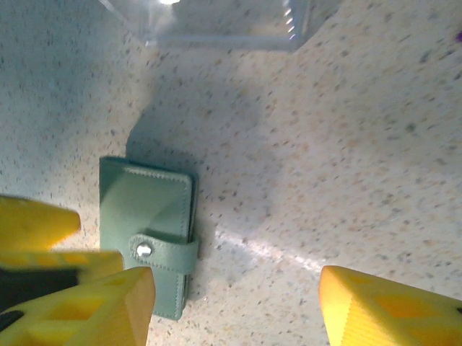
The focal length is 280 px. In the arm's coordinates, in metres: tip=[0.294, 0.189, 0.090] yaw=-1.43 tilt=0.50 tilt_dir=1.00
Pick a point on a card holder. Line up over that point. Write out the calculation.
Card holder: pixel (146, 201)
Where the gripper would land: (288, 216)
Offset right in the image ~ -0.087 m
Offset up in the image ~ 0.007 m
Image right, in the arm's axes = (cos(yaw), sin(yaw)) = (cos(-1.43), sin(-1.43)) = (0.140, -0.990)
Image up, in the arm's axes = (-sin(yaw), cos(yaw)) = (0.990, 0.140)
Move = offset right * image right + offset up * image up = -0.087 * (0.140, -0.990) + 0.007 * (0.990, 0.140) = (-0.005, 0.087) m
New position = tip + move = (0.294, 0.189) + (-0.005, 0.087) = (0.289, 0.276) m
Distance to move = sqrt((-0.005)**2 + 0.087**2) = 0.087 m
Lined up to begin with (within 0.02 m)? 0.087 >= 0.02, so no
